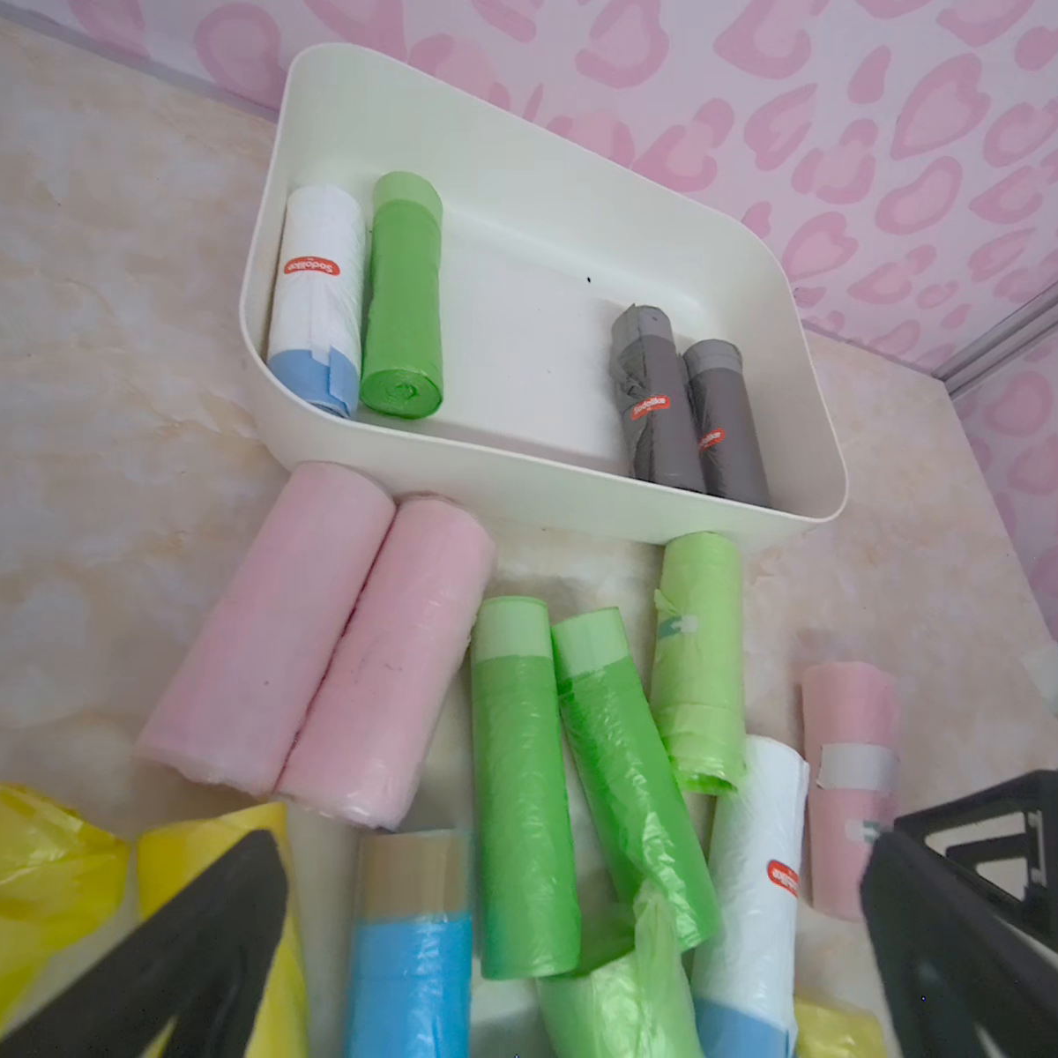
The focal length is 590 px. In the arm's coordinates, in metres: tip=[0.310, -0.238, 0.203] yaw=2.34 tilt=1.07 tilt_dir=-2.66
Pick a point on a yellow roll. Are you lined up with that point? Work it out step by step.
Yellow roll: pixel (175, 850)
Spot straight below the gripper: (371, 882)
Gap right in the picture ≈ -0.064 m
Gap up in the picture ≈ 0.008 m
Picture right, in the arm's axes = (cos(yaw), sin(yaw)) = (cos(2.34), sin(2.34)) = (-0.696, 0.718)
Picture up, in the arm's axes = (-sin(yaw), cos(yaw)) = (-0.718, -0.696)
Move = gap right * picture right + gap up * picture up = -0.064 * (-0.696, 0.718) + 0.008 * (-0.718, -0.696) = (0.039, -0.052) m
New position = tip + move = (0.310, -0.238) + (0.039, -0.052) = (0.349, -0.290) m
Length of the move = sqrt(0.039^2 + (-0.052)^2) = 0.065 m
Lined up (within 0.02 m)? 0.065 >= 0.02, so no
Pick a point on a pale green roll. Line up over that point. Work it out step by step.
Pale green roll: pixel (693, 674)
Spot straight below the gripper: (371, 882)
Gap right in the picture ≈ 0.148 m
Gap up in the picture ≈ 0.092 m
Picture right, in the arm's axes = (cos(yaw), sin(yaw)) = (cos(2.34), sin(2.34)) = (-0.696, 0.718)
Picture up, in the arm's axes = (-sin(yaw), cos(yaw)) = (-0.718, -0.696)
Move = gap right * picture right + gap up * picture up = 0.148 * (-0.696, 0.718) + 0.092 * (-0.718, -0.696) = (-0.169, 0.042) m
New position = tip + move = (0.310, -0.238) + (-0.169, 0.042) = (0.141, -0.196) m
Length of the move = sqrt((-0.169)^2 + 0.042^2) = 0.174 m
Lined up before the move (within 0.02 m)? 0.174 >= 0.02, so no
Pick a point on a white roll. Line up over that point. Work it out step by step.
White roll: pixel (323, 248)
Spot straight below the gripper: (371, 882)
Gap right in the picture ≈ -0.074 m
Gap up in the picture ≈ 0.273 m
Picture right, in the arm's axes = (cos(yaw), sin(yaw)) = (cos(2.34), sin(2.34)) = (-0.696, 0.718)
Picture up, in the arm's axes = (-sin(yaw), cos(yaw)) = (-0.718, -0.696)
Move = gap right * picture right + gap up * picture up = -0.074 * (-0.696, 0.718) + 0.273 * (-0.718, -0.696) = (-0.145, -0.243) m
New position = tip + move = (0.310, -0.238) + (-0.145, -0.243) = (0.165, -0.481) m
Length of the move = sqrt((-0.145)^2 + (-0.243)^2) = 0.283 m
Lined up before the move (within 0.02 m)? 0.283 >= 0.02, so no
